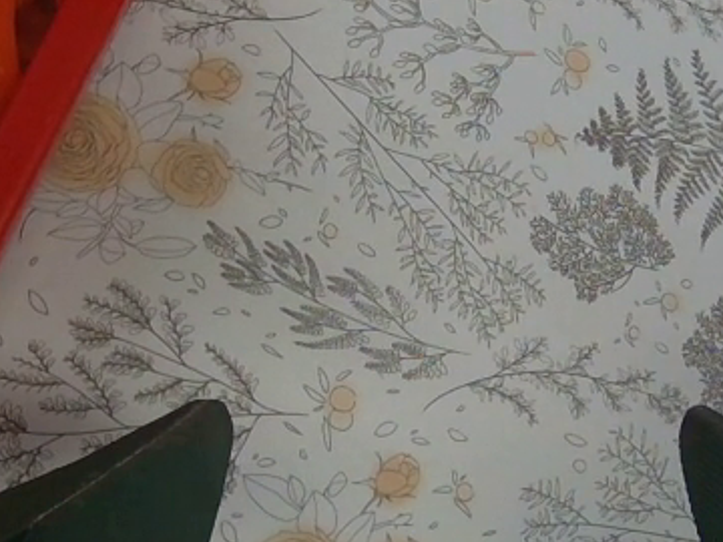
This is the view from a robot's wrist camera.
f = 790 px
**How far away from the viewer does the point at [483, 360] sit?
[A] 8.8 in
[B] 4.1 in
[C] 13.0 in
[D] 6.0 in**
C

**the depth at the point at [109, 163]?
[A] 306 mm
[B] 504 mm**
A

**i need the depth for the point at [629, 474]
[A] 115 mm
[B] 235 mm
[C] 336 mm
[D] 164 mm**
C

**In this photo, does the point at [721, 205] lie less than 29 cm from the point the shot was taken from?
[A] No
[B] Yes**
A

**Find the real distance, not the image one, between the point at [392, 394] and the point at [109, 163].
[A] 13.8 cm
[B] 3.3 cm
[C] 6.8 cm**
A

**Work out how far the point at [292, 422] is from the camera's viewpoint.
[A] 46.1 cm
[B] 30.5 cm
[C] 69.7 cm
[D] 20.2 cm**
B

